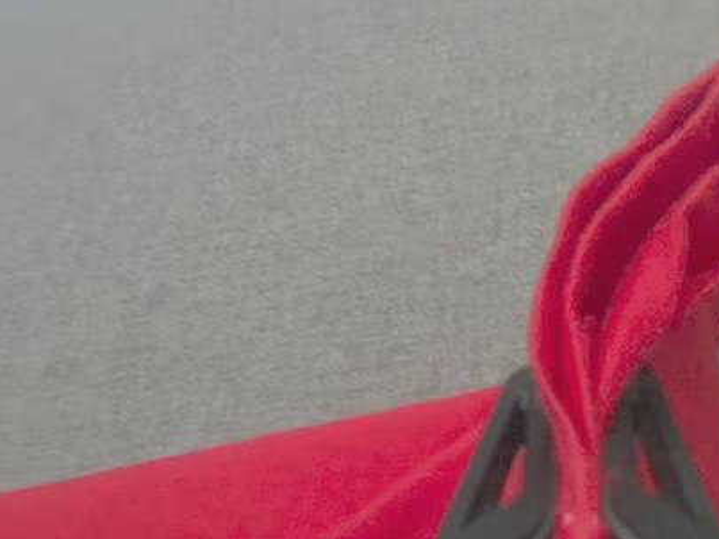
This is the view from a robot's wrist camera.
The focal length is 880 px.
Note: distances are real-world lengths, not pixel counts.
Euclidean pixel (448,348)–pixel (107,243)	14.0 cm
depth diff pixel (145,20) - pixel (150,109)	6.1 cm
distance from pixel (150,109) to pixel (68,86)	7.0 cm
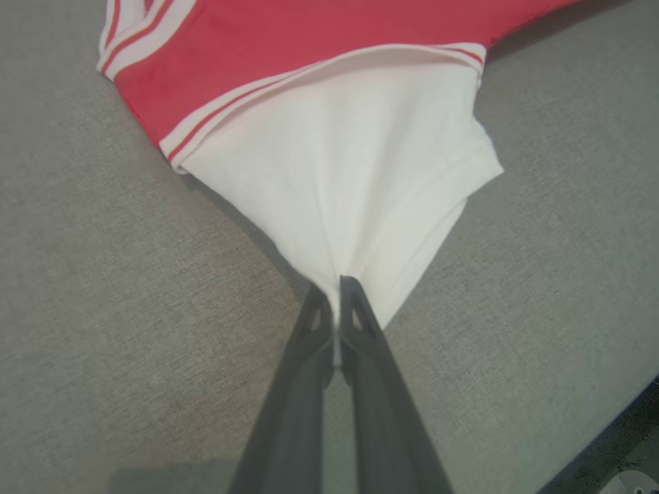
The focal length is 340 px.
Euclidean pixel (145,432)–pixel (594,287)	23.9 cm
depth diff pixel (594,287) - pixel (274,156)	4.7 cm
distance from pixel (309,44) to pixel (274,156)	8.1 cm
